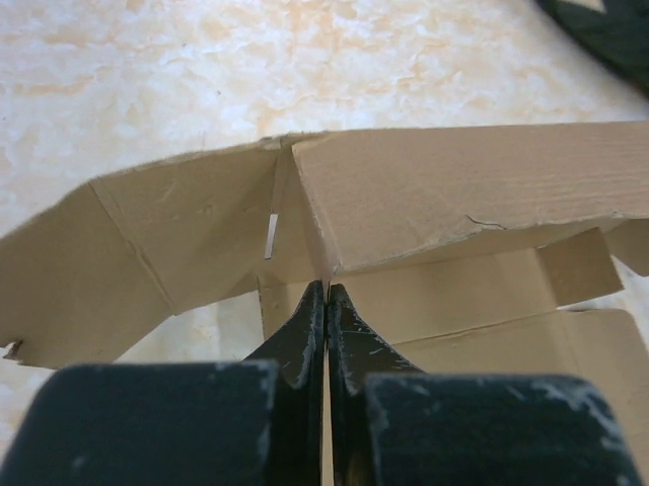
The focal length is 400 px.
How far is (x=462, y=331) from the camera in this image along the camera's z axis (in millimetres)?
321

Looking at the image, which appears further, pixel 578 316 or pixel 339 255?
pixel 578 316

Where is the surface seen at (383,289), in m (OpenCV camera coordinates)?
(0.044, 0.037, 0.321)

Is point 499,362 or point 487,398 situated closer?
point 487,398

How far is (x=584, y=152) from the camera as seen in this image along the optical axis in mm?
174

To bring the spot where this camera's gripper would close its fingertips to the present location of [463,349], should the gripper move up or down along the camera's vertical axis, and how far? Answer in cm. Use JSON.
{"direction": "down", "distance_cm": 6.6}

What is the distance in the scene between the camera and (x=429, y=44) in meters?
0.424

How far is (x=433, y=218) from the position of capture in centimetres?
14.1

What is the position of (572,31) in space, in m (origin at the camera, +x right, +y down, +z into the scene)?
(0.287, -0.251, 0.463)

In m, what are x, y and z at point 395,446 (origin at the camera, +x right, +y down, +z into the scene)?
(0.005, 0.016, 0.030)

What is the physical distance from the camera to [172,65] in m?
0.347

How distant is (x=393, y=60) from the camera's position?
0.405 metres

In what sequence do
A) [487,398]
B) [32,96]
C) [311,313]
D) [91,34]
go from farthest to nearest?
[91,34] > [32,96] > [311,313] > [487,398]

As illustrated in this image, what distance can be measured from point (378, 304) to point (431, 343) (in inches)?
2.04

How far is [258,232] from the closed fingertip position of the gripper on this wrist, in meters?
0.077

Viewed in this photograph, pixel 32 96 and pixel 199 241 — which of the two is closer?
pixel 199 241

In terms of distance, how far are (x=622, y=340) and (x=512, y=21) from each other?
37.2 cm

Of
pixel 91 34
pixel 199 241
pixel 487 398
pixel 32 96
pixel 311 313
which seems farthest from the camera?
pixel 91 34

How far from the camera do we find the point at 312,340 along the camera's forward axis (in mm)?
94

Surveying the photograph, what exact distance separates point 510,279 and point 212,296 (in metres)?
0.251

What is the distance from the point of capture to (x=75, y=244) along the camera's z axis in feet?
0.513

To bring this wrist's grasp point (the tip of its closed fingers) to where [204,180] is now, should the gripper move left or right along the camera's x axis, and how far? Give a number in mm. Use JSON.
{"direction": "left", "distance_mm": 51}

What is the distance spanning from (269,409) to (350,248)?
0.313 feet

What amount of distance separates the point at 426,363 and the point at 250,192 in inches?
8.12

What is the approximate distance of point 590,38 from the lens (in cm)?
44.6

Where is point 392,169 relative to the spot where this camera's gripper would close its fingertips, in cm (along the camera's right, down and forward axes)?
(2.3, -4.8, 0.3)

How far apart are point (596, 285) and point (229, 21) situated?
1.314ft
